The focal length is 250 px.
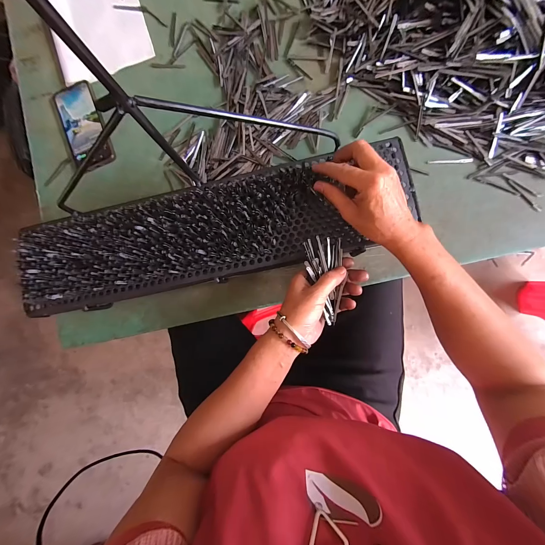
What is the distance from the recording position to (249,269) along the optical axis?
0.355 m

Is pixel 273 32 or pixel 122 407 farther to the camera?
pixel 122 407

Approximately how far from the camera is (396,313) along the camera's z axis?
1.521 ft

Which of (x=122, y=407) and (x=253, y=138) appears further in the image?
(x=122, y=407)

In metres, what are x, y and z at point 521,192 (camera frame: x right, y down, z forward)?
(0.393, -0.126, 0.390)

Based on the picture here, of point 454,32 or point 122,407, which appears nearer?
point 454,32

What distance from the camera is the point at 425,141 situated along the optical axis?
1.332ft

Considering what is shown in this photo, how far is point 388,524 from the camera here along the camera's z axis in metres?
0.189

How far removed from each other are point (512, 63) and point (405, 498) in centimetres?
56.9

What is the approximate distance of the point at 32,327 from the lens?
1104 millimetres

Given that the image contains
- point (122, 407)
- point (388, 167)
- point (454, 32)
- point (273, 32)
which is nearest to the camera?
point (388, 167)

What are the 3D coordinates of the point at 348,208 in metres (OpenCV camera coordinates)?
(0.090, -0.076, 0.292)

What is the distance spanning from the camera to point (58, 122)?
472 mm

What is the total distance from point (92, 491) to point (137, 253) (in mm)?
1373

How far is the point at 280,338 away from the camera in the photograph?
28.5 cm

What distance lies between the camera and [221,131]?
1.436 feet

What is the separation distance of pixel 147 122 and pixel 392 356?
49.7cm

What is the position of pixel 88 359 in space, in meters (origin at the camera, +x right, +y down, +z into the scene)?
(-0.817, 0.387, 1.096)

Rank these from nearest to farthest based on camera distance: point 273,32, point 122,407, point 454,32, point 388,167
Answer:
1. point 388,167
2. point 454,32
3. point 273,32
4. point 122,407

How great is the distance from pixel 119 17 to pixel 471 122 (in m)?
0.649

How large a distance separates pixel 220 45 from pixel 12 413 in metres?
1.639

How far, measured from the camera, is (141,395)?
3.531 ft

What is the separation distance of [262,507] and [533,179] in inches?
22.51
